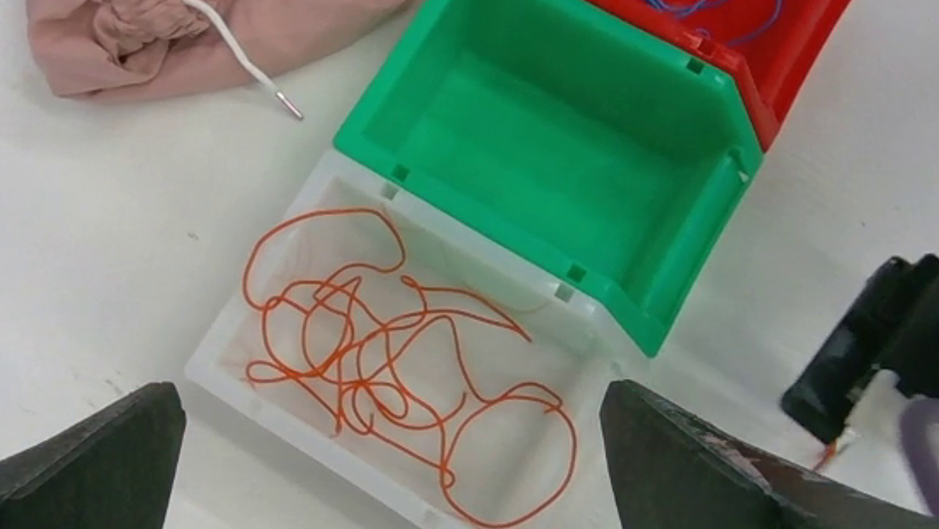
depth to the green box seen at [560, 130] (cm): 40.8
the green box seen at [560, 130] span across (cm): 12.0
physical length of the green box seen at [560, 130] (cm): 18.1
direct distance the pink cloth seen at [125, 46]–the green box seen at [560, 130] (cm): 23.7
